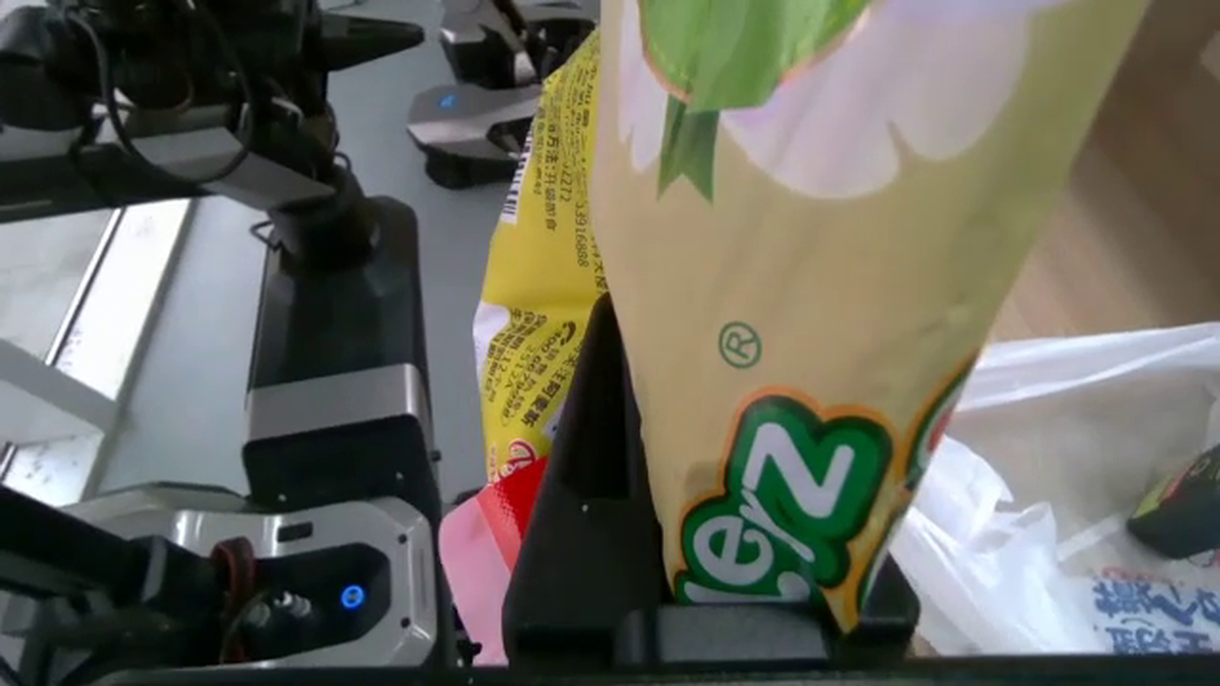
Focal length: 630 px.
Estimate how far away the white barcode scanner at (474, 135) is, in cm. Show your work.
Actual size ≈ 24.5 cm
Endpoints: (474, 84), (474, 183)
Size in pixels = 183 - 84 = 99 px
Depth = focal length * actual size / size in pixels = 630 * 24.5 / 99 = 155.9 cm
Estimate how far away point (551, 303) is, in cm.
11.1
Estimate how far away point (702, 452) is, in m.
0.065
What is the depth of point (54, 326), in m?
1.500
